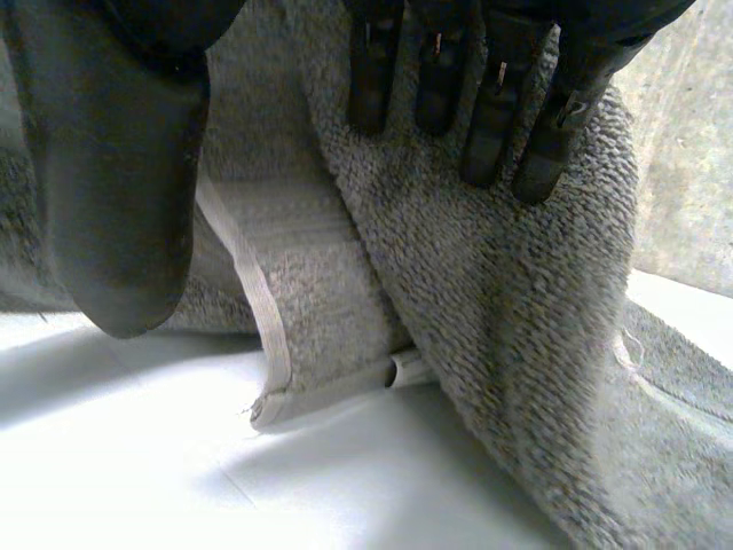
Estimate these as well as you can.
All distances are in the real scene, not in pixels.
Euclidean distance pixel x=679, y=181 to pixel x=716, y=179 = 3.2 cm
pixel x=679, y=181 camera distance = 49.6 cm
camera range to pixel x=652, y=283 = 48.6 cm
